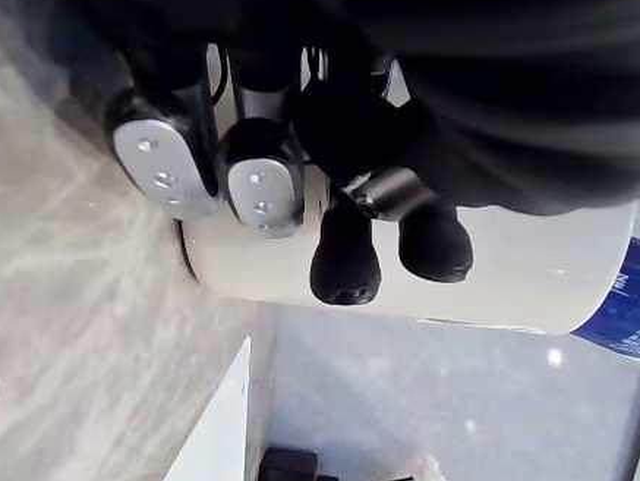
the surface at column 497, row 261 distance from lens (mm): 141
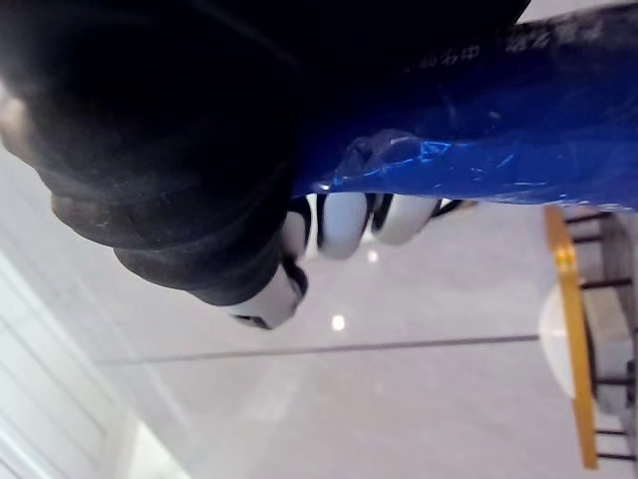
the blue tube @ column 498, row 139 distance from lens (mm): 67
